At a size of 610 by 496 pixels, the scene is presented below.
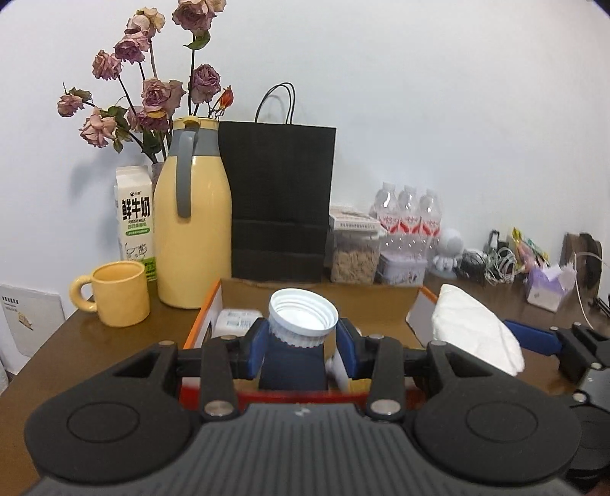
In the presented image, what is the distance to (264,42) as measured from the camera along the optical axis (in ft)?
1.781

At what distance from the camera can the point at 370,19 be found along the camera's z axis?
53.9 cm

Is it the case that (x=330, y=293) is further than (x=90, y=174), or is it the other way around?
(x=90, y=174)

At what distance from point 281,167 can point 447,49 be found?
61.6 centimetres

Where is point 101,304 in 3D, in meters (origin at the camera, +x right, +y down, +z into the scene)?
(-0.304, 0.074, 0.347)

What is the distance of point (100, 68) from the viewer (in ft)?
1.138

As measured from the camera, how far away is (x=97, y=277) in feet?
1.213

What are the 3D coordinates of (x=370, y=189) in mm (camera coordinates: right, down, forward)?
(168, -163, 684)

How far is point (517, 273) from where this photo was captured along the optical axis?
687 millimetres

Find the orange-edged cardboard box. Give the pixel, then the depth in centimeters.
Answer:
(201,320), 29.4 centimeters

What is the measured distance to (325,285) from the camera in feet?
1.398

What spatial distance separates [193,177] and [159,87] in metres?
0.180

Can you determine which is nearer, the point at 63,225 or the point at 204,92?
the point at 204,92

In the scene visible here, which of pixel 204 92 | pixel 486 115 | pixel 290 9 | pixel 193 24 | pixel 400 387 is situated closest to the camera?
pixel 400 387

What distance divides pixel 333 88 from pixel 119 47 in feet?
1.585

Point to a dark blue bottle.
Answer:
(291, 366)

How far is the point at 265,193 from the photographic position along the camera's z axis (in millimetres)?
556

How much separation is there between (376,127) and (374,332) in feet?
1.604

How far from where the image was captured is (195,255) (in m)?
0.424
